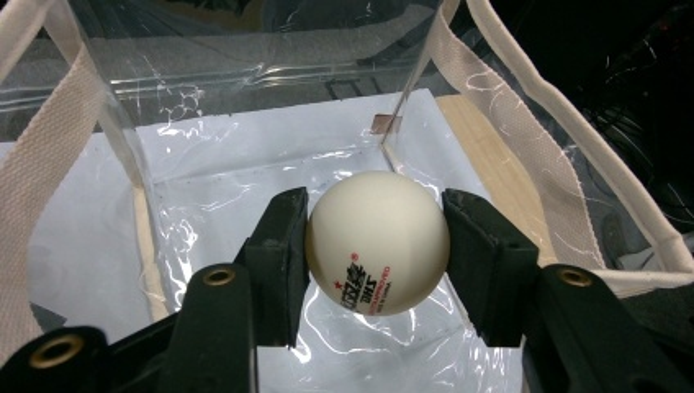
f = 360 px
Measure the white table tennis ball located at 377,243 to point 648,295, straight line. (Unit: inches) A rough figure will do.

About 59 inches apart.

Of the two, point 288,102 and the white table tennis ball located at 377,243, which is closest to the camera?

It's the white table tennis ball located at 377,243.

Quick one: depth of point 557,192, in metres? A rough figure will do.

The camera is 0.20 metres from point 557,192.

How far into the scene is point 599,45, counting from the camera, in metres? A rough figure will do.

Estimated at 1.21 metres.

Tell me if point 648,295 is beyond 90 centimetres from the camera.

yes

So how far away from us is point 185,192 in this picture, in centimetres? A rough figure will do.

It's roughly 32 centimetres from the lens.

